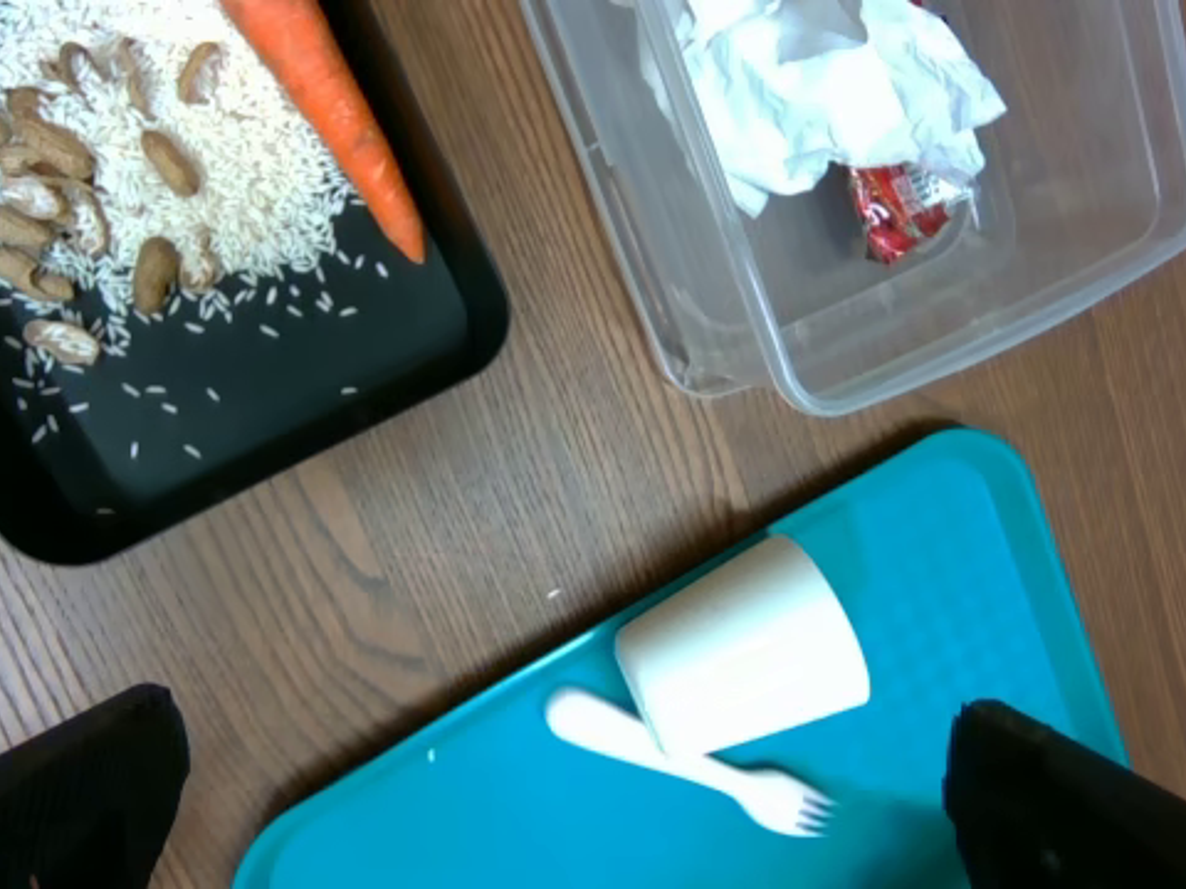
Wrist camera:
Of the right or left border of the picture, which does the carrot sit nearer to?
left
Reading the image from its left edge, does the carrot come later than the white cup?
no
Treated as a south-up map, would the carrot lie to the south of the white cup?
yes
